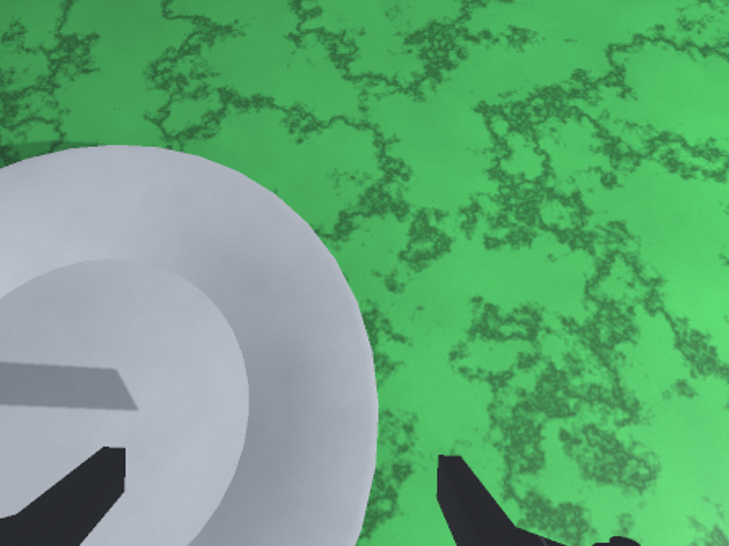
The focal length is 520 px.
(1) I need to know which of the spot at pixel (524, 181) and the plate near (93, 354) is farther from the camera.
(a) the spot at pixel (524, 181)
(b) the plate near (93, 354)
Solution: a
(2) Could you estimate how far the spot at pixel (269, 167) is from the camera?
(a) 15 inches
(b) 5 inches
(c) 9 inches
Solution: c
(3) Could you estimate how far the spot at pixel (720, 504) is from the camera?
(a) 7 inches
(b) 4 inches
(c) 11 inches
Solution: a
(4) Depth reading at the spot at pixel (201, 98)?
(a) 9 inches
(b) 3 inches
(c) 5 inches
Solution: a
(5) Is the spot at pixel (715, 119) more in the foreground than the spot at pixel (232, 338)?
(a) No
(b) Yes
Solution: a
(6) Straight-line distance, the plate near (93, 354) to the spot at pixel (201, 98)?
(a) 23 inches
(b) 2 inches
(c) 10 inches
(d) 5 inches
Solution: d
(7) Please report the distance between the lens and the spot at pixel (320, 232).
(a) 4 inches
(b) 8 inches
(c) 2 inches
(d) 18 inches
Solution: b
